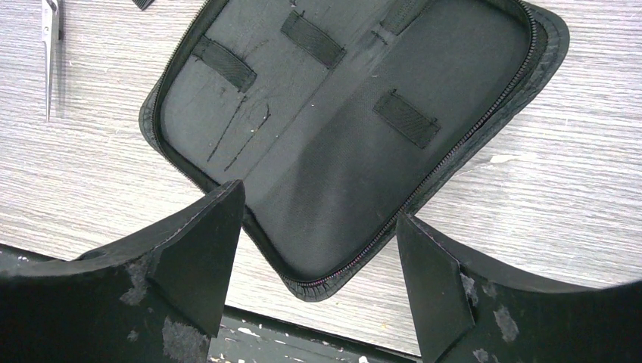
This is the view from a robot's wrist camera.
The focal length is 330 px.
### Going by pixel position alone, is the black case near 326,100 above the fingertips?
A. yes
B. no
A

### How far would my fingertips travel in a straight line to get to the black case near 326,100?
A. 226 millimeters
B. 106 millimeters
B

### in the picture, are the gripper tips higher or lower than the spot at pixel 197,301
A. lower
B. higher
B

